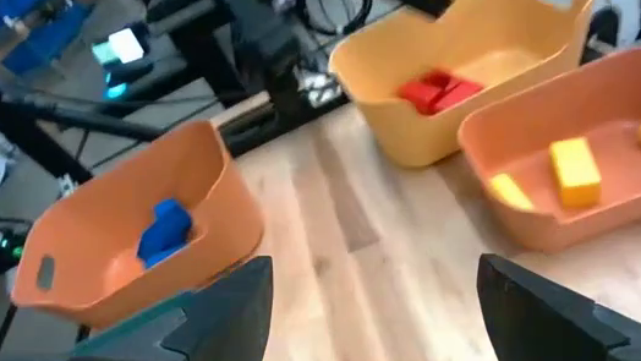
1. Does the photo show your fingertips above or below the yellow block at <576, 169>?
Below
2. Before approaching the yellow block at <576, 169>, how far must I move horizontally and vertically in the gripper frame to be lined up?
8.4 in to the right; 1.6 in down
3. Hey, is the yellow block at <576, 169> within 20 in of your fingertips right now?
Yes
